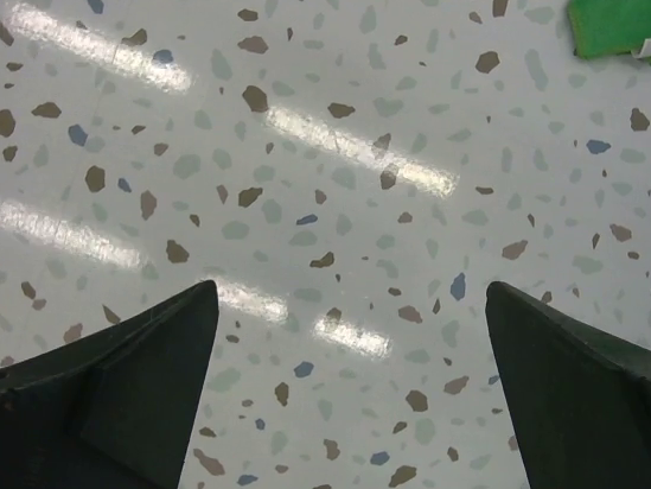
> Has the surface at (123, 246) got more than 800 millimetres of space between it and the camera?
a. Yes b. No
b
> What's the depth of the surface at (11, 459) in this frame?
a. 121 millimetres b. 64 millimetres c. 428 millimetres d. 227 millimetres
b
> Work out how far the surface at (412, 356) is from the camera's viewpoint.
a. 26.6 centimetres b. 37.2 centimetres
b
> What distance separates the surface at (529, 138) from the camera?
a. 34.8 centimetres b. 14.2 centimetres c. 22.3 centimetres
a
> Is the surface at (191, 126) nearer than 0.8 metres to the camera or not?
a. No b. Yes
b
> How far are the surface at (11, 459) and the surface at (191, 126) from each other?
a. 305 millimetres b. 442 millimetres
a
